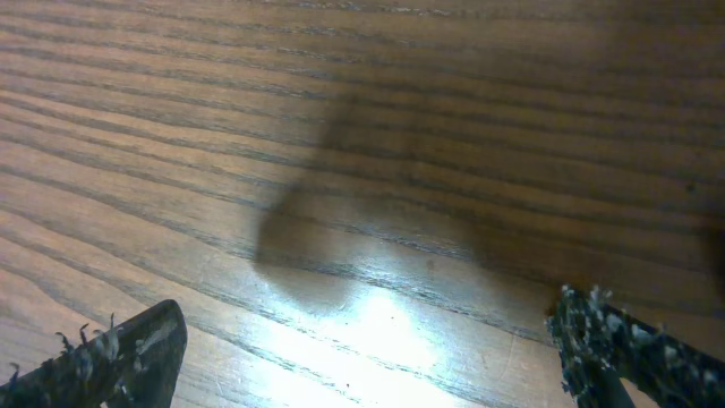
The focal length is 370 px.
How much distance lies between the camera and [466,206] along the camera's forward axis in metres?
0.103

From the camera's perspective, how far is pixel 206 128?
11.9 cm

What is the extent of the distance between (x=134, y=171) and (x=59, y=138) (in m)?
0.035

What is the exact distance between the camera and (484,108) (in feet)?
0.323

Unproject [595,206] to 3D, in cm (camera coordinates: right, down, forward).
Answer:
(6.1, 0.1, 9.5)

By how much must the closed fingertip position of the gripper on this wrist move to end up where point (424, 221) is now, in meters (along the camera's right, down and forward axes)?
(0.019, -0.029, 0.012)

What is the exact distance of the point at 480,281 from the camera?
0.344ft

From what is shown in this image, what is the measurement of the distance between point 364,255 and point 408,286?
0.63 inches

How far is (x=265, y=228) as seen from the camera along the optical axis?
0.119 metres

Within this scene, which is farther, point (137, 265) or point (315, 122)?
point (137, 265)

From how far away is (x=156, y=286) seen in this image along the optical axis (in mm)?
133

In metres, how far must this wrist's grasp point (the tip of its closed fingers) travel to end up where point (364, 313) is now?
0.020

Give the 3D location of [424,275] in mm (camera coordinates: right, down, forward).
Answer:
(19, 22, 108)

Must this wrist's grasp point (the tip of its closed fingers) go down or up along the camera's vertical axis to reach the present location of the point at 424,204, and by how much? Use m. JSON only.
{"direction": "up", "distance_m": 0.034}

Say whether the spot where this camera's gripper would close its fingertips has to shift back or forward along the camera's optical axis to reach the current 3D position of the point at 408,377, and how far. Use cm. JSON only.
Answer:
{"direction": "forward", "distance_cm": 1.9}

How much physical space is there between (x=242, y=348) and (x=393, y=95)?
9.8 cm

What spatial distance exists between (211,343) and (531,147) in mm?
123

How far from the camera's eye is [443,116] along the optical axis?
0.101 metres

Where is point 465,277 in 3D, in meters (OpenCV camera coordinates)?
(0.030, 0.021, 0.106)

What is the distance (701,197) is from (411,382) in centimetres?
9.2

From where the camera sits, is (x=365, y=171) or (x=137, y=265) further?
(x=137, y=265)

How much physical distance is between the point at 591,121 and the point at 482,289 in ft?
0.173

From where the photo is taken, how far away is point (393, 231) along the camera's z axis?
0.109m

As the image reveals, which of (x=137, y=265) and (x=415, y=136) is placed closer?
(x=415, y=136)

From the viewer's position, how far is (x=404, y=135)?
104 mm
